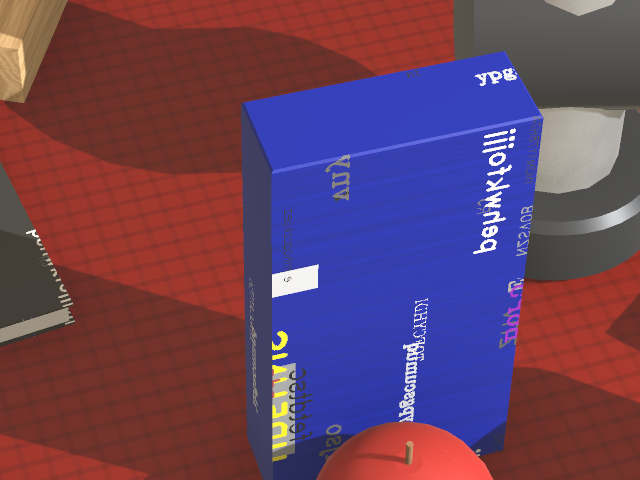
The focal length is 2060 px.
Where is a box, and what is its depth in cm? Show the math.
Position in the image: (385, 257)
Endpoints: (244, 268), (525, 263)
Apparent span = √((525 − 244)² + (268 − 263)²) = 281 px
Physical span ≈ 10.1 cm
Depth = focal length × physical span / apparent span = 2060 × 10.1 / 281 = 74.0 cm
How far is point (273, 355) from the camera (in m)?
0.729
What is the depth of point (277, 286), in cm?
70.5
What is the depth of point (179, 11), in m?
1.003
